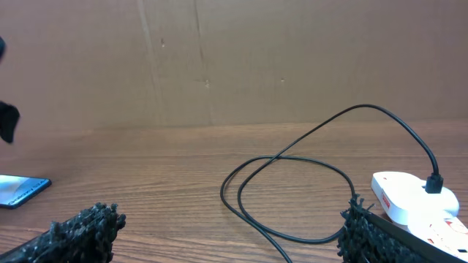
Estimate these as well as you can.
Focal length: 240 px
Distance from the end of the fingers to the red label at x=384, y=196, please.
28.4 cm
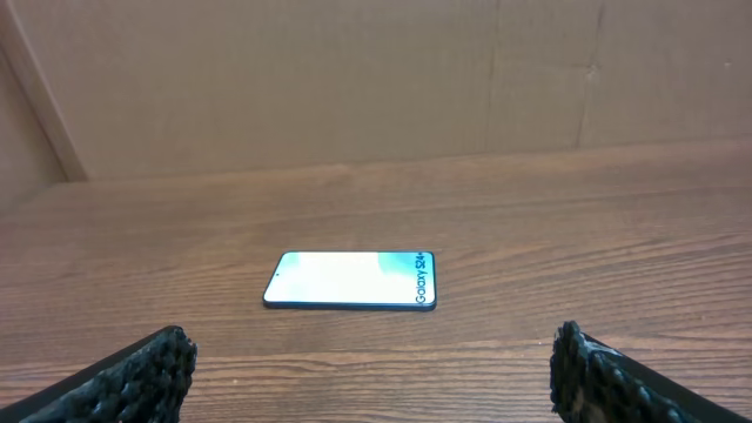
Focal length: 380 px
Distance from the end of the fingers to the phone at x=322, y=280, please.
28.0 cm
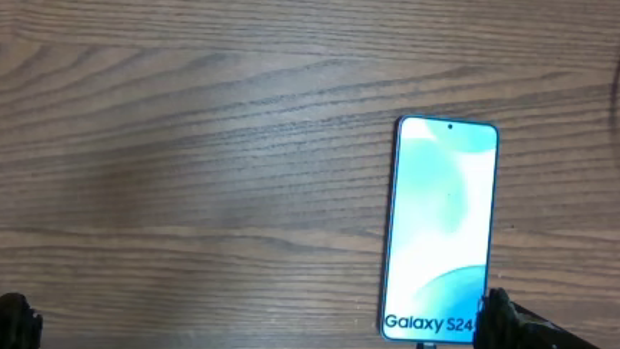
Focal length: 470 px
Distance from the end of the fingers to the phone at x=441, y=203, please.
26.7 cm
